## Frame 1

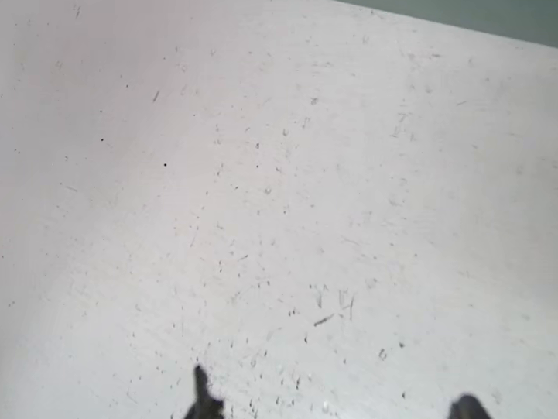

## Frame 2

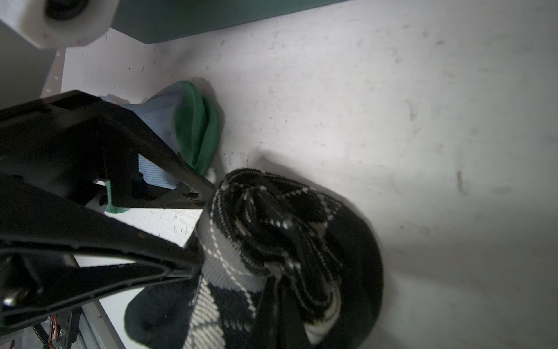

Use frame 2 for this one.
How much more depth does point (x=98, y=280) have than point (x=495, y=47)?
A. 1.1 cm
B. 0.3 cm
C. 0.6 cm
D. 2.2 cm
D. 2.2 cm
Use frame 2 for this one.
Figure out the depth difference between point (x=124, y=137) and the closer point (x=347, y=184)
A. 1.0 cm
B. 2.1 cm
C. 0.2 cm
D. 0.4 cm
B. 2.1 cm
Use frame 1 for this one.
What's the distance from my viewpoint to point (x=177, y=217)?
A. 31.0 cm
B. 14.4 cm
A. 31.0 cm
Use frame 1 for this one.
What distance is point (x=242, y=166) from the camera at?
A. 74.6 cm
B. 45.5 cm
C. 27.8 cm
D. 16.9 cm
C. 27.8 cm
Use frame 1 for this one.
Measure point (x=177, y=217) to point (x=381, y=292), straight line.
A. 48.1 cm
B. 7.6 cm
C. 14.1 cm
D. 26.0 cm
C. 14.1 cm
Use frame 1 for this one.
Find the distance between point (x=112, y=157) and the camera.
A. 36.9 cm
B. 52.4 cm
A. 36.9 cm
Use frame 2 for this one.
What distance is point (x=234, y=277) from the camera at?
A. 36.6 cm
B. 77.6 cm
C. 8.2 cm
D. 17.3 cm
C. 8.2 cm
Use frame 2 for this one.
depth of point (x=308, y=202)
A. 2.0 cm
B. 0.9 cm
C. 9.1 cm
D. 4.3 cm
C. 9.1 cm
